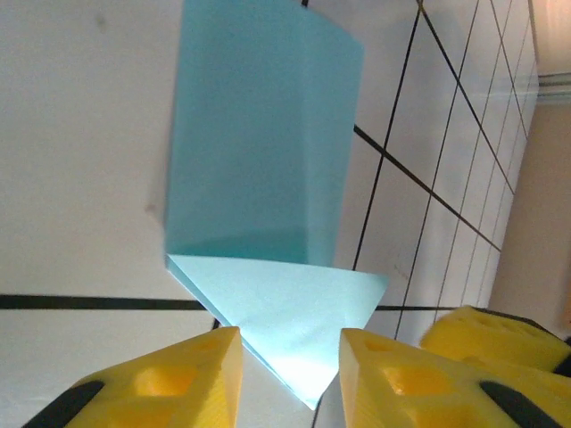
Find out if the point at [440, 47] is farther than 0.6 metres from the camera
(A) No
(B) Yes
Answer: (A)
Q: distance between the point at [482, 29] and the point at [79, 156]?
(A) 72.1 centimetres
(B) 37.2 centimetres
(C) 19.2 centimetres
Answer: (B)
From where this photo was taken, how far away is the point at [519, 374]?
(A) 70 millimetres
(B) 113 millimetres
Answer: (B)
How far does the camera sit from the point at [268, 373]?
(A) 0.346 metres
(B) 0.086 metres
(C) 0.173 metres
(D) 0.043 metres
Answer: (C)
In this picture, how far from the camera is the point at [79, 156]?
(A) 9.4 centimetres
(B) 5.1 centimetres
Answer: (A)
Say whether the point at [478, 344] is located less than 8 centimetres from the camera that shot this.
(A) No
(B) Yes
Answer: (A)
